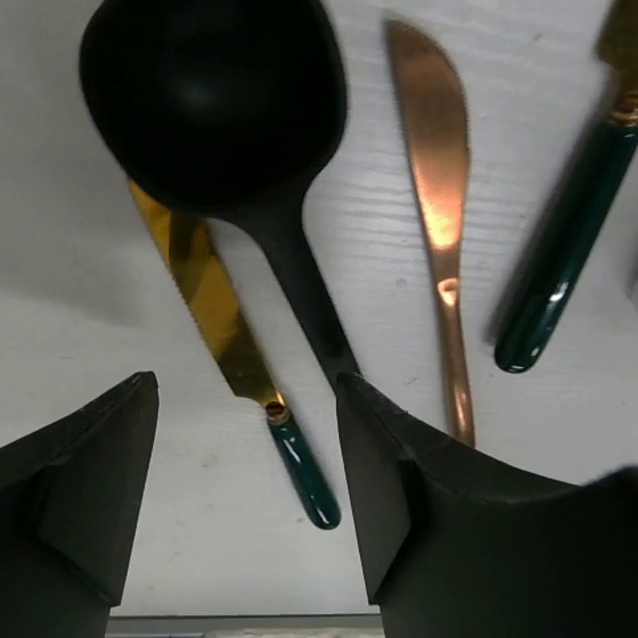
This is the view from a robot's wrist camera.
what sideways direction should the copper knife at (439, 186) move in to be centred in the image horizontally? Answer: Left
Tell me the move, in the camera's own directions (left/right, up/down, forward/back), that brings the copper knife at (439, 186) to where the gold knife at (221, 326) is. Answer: 0.059 m left, 0.036 m down, 0.026 m forward
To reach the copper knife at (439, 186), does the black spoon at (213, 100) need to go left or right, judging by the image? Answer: Right
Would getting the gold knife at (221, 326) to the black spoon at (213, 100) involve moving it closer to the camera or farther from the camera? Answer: Closer
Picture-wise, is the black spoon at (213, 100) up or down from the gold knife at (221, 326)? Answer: Up
